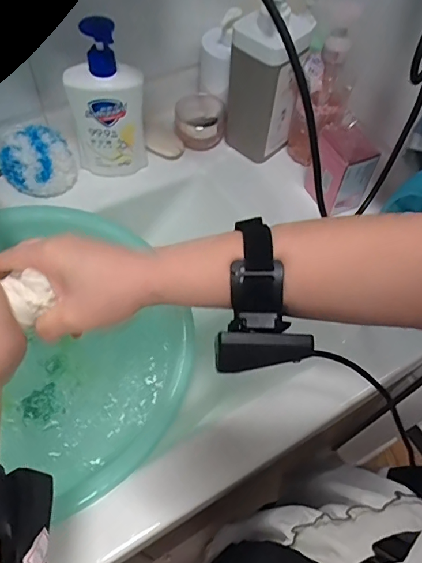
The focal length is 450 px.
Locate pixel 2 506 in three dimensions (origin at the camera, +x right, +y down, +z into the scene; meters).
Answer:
(-0.099, 0.107, 0.214)

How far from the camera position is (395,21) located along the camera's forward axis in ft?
1.586

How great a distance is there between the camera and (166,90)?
2.210 feet

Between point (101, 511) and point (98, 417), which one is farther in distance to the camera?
point (98, 417)

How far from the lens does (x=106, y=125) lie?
0.541 metres

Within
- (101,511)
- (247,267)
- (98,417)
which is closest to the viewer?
(247,267)

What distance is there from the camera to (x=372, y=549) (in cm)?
28.8

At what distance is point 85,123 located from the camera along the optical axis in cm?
54.7

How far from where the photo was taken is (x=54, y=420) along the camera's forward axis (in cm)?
47.1

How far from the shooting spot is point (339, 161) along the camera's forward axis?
518mm

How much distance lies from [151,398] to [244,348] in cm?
20.1

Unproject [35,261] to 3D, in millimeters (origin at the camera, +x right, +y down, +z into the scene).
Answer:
(-128, -15, 329)

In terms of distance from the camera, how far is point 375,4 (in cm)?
50.8

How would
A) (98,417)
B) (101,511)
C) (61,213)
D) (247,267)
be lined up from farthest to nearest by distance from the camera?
1. (61,213)
2. (98,417)
3. (101,511)
4. (247,267)

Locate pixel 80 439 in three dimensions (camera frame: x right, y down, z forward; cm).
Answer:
(-13.5, 16.4, 46.7)

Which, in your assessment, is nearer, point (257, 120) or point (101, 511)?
point (101, 511)

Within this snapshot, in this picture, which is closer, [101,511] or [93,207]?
[101,511]

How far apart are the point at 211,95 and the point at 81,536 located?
0.556 metres

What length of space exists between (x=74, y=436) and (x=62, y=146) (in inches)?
13.88

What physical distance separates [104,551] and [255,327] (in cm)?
23.9

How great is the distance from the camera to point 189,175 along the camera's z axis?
2.096 feet

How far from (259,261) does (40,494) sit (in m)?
0.196

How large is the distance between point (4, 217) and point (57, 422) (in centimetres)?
25.0
